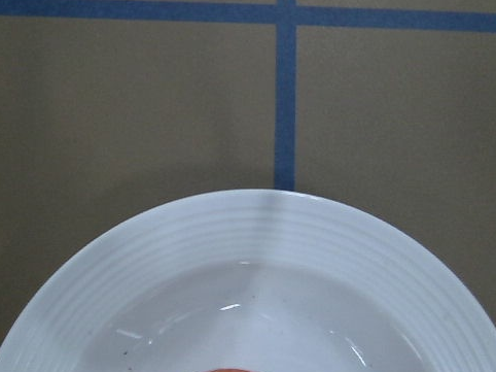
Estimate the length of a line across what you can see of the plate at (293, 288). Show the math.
Real size ≈ 18.4 cm
Edges: (16, 320), (490, 320)
Size in the image = 490 - 16 = 474 px
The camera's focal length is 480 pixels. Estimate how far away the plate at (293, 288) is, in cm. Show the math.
Depth = focal length × real size / size in the image = 480 × 18.4 / 474 = 18.6 cm
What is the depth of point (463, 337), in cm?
18.8
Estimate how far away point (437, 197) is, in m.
0.23
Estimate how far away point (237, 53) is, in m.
0.23
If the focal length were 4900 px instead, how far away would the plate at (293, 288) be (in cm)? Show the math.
Depth = focal length × real size / size in the image = 4900 × 18.4 / 474 = 190.2 cm
